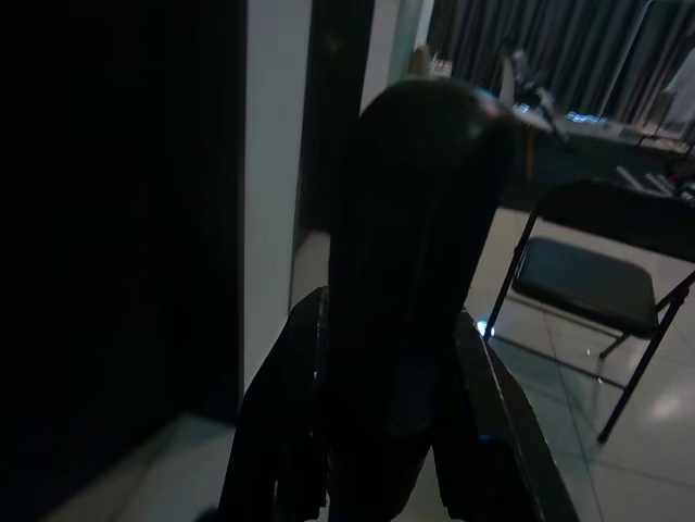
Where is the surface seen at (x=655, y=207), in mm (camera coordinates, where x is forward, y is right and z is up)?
(890, 633, 125)

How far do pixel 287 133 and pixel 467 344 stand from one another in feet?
2.85

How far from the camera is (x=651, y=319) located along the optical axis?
1.03 m

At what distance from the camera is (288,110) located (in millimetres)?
861

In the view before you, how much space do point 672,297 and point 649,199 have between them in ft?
0.82

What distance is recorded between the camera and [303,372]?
0.07 metres

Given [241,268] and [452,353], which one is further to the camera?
[241,268]

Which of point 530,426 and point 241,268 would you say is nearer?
point 530,426

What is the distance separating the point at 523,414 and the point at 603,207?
3.348 feet

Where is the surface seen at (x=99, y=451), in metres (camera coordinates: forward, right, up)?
(0.858, -0.499, -0.367)

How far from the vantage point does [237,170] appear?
748 millimetres

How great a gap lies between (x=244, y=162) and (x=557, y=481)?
77.2 cm

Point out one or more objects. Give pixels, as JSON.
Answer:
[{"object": "dark handle", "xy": [418, 273]}]

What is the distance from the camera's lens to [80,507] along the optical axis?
864 mm

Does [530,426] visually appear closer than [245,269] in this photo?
Yes

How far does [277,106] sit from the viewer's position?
830 millimetres

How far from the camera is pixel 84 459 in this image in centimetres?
83.3

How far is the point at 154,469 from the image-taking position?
930 mm
